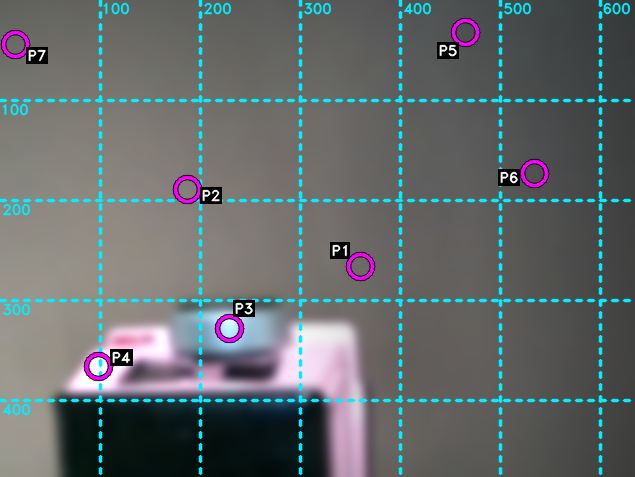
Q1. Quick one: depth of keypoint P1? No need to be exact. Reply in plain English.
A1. Around 183 mm.

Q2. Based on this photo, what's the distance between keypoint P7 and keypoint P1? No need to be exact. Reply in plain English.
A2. Close to 96 mm.

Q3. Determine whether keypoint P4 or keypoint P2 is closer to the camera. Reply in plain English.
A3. Keypoint P4 is closer.

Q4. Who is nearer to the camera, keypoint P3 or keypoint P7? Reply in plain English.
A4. Keypoint P3.

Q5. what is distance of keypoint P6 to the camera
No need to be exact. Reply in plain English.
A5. Looks like 179 mm.

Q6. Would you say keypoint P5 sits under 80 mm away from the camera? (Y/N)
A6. N

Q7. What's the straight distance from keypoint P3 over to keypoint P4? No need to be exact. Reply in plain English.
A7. The distance is about 22 mm.

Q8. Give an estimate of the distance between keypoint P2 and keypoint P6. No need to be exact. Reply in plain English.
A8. Best guess: 78 mm.

